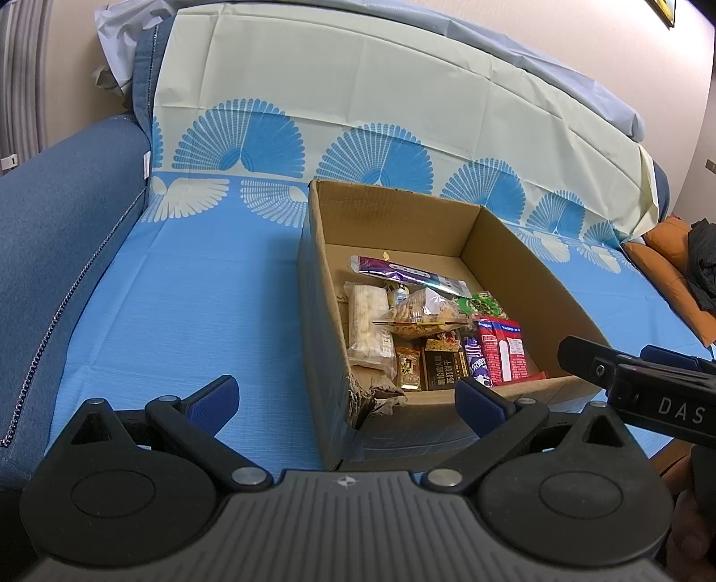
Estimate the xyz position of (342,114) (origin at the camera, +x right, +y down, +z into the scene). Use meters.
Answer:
(-0.014, -0.381, 0.615)

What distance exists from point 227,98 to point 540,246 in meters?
0.81

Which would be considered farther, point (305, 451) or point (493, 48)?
point (493, 48)

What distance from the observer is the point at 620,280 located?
0.75m

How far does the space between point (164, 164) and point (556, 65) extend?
109.8 cm

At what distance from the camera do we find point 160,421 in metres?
0.08

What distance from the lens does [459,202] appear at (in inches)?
18.97

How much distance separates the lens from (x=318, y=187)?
43.6 centimetres

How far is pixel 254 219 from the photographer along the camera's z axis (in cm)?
57.4

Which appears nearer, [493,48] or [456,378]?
[456,378]

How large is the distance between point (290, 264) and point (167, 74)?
47.7 cm

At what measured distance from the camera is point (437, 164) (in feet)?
2.34

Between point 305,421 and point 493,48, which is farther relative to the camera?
point 493,48

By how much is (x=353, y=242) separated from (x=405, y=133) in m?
0.34

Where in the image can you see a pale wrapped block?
[368,324]

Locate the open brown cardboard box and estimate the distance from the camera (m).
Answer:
[528,277], 0.397 m

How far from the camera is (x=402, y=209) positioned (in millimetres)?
479

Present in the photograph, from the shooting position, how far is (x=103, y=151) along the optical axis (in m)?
0.38

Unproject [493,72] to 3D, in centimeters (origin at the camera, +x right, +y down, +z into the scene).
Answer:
(35.5, -55.4, 62.0)
